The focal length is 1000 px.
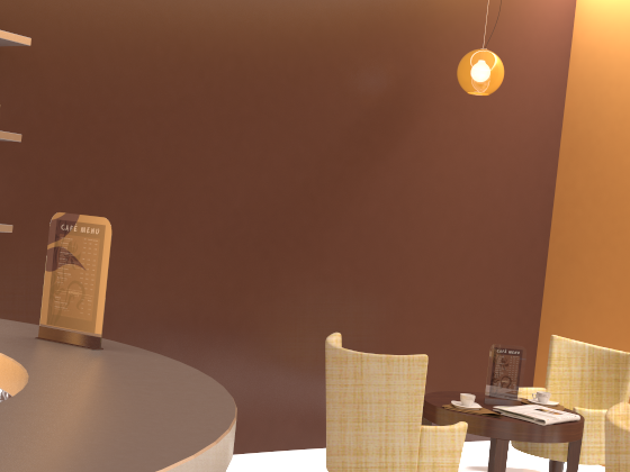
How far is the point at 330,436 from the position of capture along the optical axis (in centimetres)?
488

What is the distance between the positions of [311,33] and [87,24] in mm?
1576

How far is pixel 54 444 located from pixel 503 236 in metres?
5.74

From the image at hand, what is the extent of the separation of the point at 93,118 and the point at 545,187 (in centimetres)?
364

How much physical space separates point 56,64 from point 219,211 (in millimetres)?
1337

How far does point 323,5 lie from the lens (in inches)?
248

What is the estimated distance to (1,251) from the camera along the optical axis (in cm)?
490

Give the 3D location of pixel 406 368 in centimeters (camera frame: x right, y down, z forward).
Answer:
(42, 61, 458)

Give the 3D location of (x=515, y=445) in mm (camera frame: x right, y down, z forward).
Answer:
(1204, 1258, 5941)

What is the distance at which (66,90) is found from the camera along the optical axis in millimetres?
5119

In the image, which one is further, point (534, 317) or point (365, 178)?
point (534, 317)

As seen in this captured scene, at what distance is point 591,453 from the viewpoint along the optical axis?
569 centimetres

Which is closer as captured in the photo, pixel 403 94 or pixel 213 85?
pixel 213 85

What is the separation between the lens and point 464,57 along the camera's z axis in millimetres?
6311

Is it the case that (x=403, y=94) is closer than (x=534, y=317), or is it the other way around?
(x=403, y=94)

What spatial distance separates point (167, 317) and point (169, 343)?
15 centimetres

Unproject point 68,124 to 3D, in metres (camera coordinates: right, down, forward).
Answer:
(-1.26, -0.57, 5.14)

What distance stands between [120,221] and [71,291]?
2.28 metres

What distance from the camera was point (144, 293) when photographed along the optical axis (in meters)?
5.59

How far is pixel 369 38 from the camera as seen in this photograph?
6.52 meters

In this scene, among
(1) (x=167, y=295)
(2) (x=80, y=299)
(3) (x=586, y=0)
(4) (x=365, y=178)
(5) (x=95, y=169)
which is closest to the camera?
(2) (x=80, y=299)

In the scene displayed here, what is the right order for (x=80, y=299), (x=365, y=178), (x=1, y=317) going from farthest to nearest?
(x=365, y=178)
(x=1, y=317)
(x=80, y=299)

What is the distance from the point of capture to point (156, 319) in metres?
5.67
